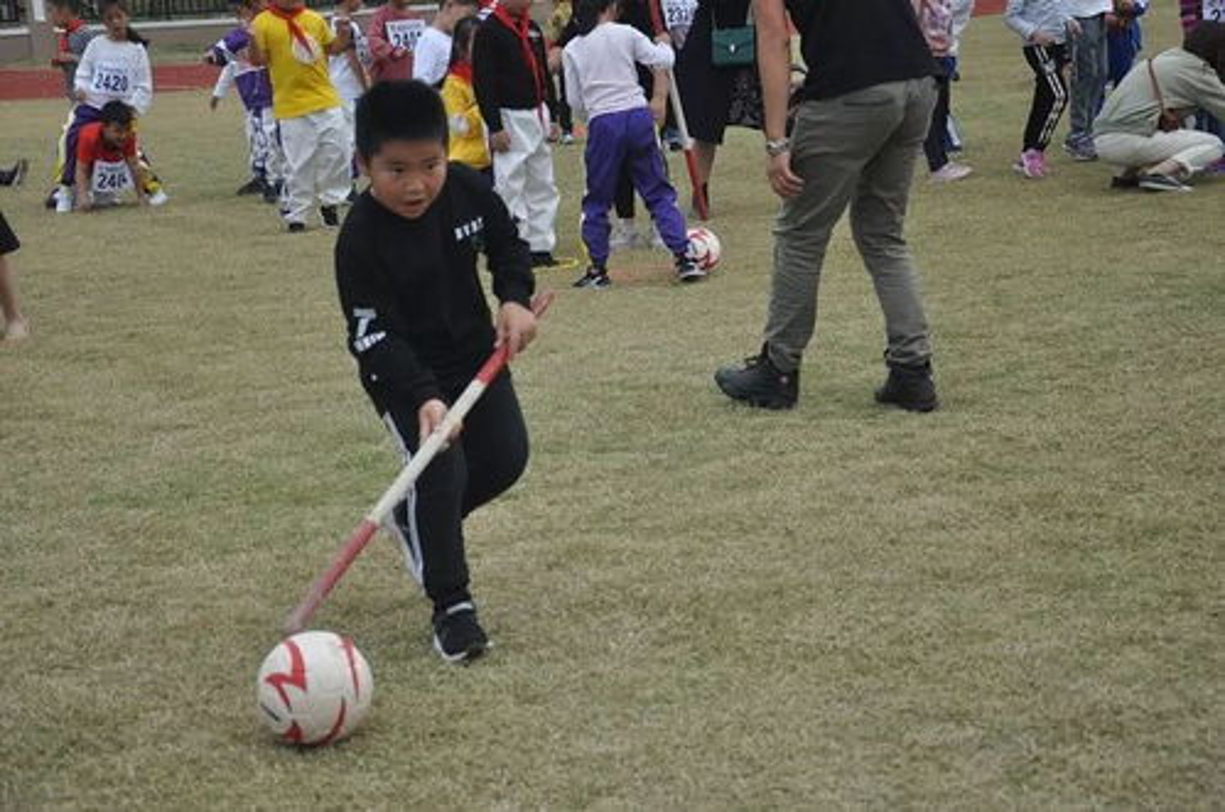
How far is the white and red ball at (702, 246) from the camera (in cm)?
910.9
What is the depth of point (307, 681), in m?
3.646
